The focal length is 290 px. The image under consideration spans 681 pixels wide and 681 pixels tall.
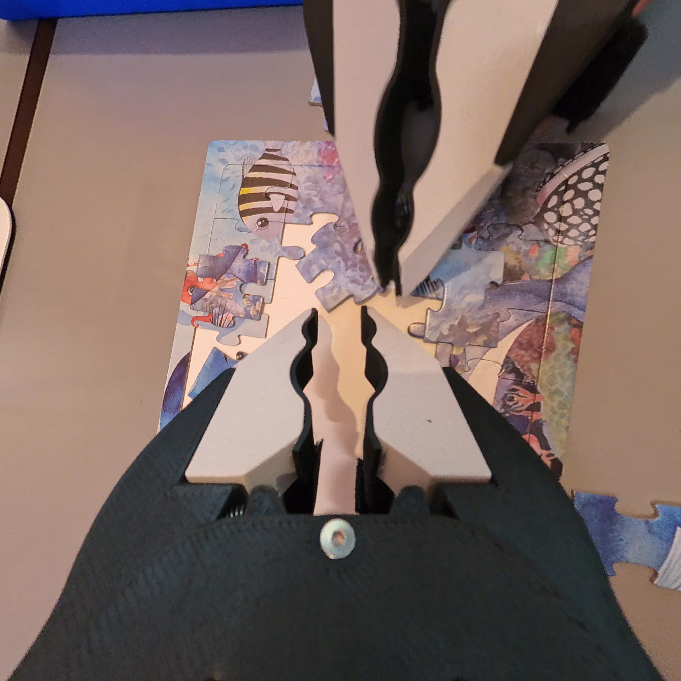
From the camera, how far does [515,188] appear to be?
142mm

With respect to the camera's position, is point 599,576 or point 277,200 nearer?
point 599,576

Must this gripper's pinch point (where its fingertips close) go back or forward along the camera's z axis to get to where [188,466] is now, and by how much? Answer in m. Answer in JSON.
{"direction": "back", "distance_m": 0.087}

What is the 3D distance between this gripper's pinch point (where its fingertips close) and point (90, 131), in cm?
22.7

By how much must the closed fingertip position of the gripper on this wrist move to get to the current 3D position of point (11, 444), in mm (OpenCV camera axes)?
(-230, 88, 48)

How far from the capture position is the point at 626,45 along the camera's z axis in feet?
0.294

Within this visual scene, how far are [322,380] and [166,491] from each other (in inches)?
3.97

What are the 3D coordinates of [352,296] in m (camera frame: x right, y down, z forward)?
(0.006, -0.024, 0.156)

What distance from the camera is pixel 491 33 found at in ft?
0.225

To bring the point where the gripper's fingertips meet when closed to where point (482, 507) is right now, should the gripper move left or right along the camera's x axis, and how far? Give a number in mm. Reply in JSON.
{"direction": "right", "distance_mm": 28}

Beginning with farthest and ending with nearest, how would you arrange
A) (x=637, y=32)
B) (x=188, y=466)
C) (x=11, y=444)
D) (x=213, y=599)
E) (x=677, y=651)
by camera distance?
(x=11, y=444)
(x=677, y=651)
(x=637, y=32)
(x=188, y=466)
(x=213, y=599)

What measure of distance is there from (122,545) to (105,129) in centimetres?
26.7

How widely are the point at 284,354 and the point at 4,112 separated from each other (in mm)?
325

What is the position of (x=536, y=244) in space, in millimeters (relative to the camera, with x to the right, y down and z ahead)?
(95, -46, 139)

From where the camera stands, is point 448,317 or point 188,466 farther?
point 448,317

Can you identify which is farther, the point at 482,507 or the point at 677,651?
the point at 677,651

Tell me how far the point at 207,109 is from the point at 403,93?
0.154 m

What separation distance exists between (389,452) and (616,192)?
164 mm

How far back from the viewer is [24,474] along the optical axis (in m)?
0.196

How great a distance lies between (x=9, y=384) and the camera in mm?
204

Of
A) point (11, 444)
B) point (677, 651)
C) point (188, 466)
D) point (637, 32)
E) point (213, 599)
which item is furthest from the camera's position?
point (11, 444)

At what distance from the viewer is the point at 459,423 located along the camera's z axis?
0.075 metres

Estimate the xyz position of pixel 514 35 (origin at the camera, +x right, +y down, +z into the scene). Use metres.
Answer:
(0.040, -0.071, 0.067)

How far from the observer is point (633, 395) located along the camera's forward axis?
0.416 ft

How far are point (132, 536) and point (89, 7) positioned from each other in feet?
1.105

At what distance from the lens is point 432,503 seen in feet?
0.210

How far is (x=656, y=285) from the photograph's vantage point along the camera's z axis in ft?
0.419
